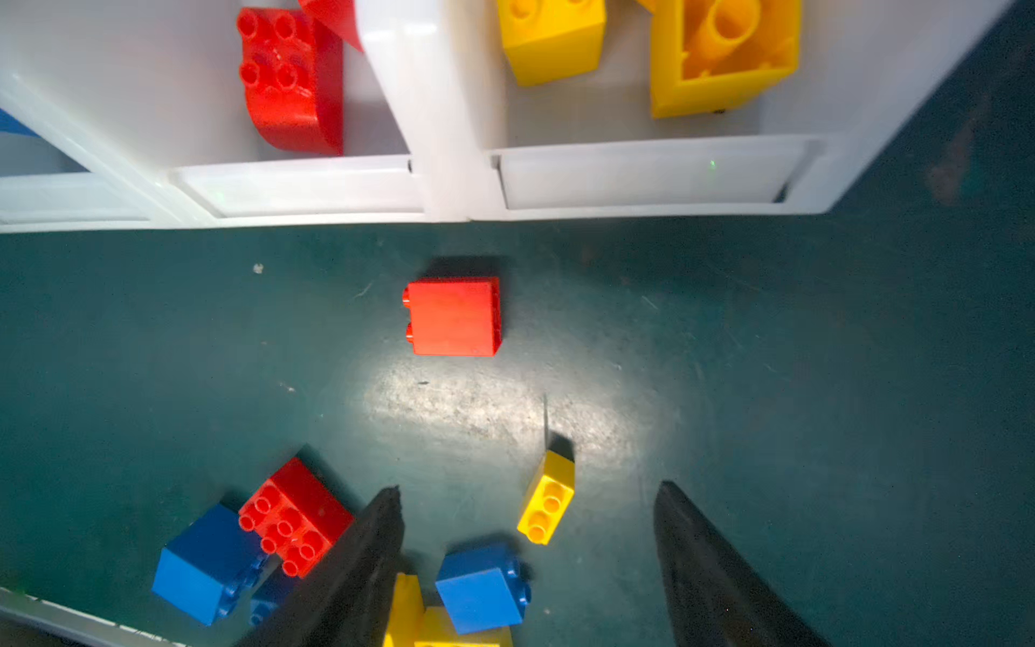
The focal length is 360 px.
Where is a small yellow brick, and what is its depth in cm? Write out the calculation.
Location: (551, 490)
Edges: (528, 489), (566, 508)
Size in the image = √((566 - 528)² + (508 - 489)²) = 42 px
True size ≈ 1.9 cm
Distance = focal length · true size / size in the image = 360 · 1.9 / 42 = 16.3 cm
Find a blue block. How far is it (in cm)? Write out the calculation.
Location: (483, 589)
Edges: (441, 598), (523, 579)
Size in the image = √((523 - 441)² + (598 - 579)²) = 84 px
True size ≈ 4.3 cm
Distance = focal length · true size / size in the image = 360 · 4.3 / 84 = 18.4 cm
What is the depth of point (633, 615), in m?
0.193
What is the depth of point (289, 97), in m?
0.147
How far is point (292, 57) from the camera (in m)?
0.144
